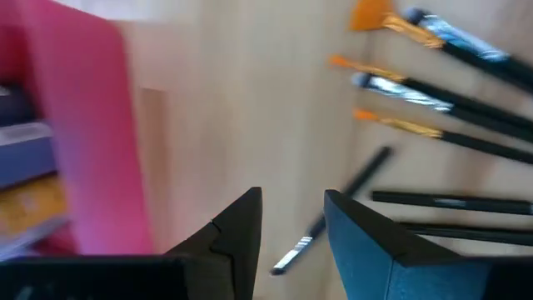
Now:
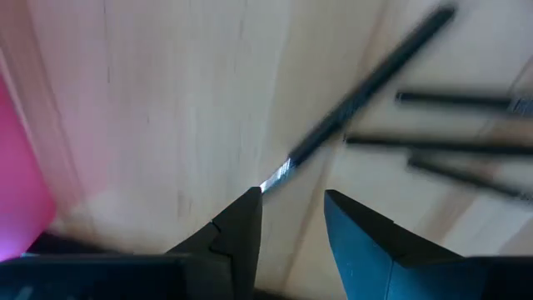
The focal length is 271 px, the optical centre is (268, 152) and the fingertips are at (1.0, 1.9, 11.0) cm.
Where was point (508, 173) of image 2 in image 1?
[458, 245]
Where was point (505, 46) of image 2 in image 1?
[426, 166]
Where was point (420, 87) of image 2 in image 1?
[384, 188]
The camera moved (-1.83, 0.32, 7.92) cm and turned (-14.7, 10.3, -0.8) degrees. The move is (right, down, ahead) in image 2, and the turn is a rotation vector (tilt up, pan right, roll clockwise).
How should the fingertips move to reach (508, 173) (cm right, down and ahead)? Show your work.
Match in image 1: (458, 245)
Lens distortion: small
Corrected for the turn = (458, 245) rotated by (14.7, -10.3, 0.8) degrees = (385, 169)
Parallax in x = 385 − 508 = -123 px
Pixels from centre = 385 − 268 = 117 px
Depth = (focal length × move right − pixels from centre × move ahead) / parallax = (271 × (-1.83) − 117 × 7.92) / (-123) = (-495.93 − 926.64) / (-123) = -1422.57 / (-123) = 11.6 cm
Right of the camera = (x − centre x) × depth / focal length = (508 − 268) × 11.6 / 271 = 10.3 cm
Down from the camera = (y − centre y) × depth / focal length = (173 − 152) × 11.6 / 271 = 0.9 cm
From the fingertips = (right, down, depth) − fingertips = (10.3, 0.9, 11.6) − (1.0, 1.9, 11.0) = (9.3, -1.0, 0.6) cm
Is that point where the fingertips would close? no
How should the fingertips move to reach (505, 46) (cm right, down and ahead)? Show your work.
Match in image 1: (426, 166)
Lens distortion: small
Corrected for the turn = (426, 166) rotated by (14.7, -10.3, 0.8) degrees = (369, 99)
Parallax in x = 369 − 505 = -136 px
Pixels from centre = 369 − 268 = 101 px
Depth = (focal length × move right − pixels from centre × move ahead) / parallax = (271 × (-1.83) − 101 × 7.92) / (-136) = (-495.93 − 799.92) / (-136) = -1295.85 / (-136) = 9.5 cm
Right of the camera ≈ 8.4 cm
Down from the camera ≈ -3.8 cm
From the fingertips = (right, down, depth) − fingertips = (8.4, -3.8, 9.5) − (1.0, 1.9, 11.0) = (7.4, -5.7, -1.5) cm
Is that point where the fingertips would close? no
